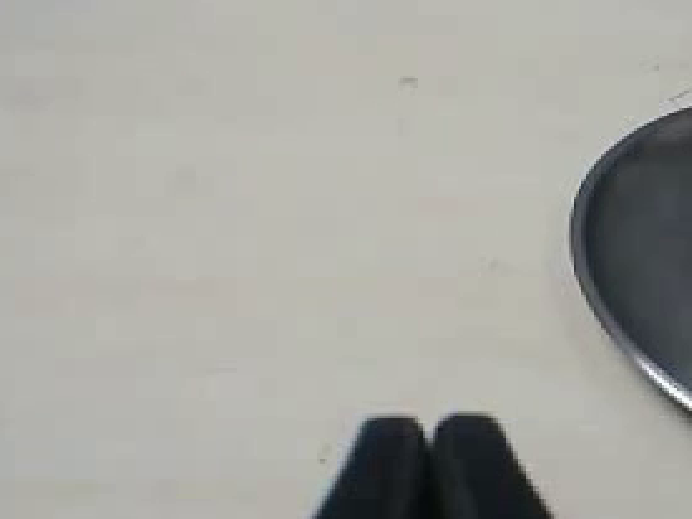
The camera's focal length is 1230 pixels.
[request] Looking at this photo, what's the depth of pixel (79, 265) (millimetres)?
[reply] 420
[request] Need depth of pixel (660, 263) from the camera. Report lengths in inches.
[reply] 16.0
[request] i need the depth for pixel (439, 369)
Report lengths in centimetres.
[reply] 37.5
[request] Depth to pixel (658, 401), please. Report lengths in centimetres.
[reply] 36.1
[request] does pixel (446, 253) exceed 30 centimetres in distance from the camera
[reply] yes
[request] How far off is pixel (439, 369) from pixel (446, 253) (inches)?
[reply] 2.2
